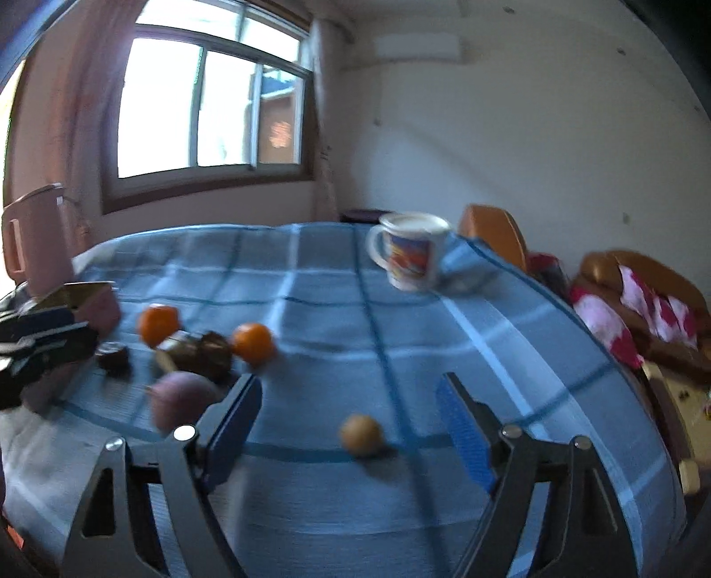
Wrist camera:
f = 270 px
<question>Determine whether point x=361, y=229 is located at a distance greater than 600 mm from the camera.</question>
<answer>nope</answer>
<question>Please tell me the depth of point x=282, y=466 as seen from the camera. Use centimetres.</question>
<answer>Approximately 14.0 cm.</answer>
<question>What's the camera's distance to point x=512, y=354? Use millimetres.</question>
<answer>Close to 217 mm.</answer>
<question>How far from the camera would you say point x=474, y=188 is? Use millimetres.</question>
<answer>2035 mm from the camera.</answer>
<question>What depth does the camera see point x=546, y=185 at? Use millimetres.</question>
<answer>The camera is 1699 mm from point x=546, y=185.</answer>
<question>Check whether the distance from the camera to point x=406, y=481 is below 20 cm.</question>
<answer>yep</answer>
